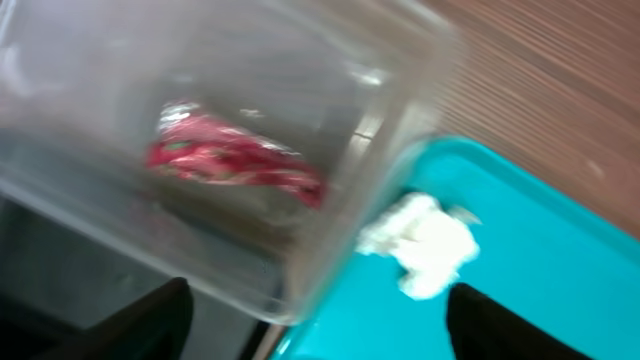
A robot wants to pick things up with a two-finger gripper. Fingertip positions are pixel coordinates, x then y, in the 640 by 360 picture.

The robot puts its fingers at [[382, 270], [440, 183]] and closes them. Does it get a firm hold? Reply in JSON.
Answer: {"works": true}

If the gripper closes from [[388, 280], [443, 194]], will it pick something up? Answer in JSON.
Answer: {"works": true}

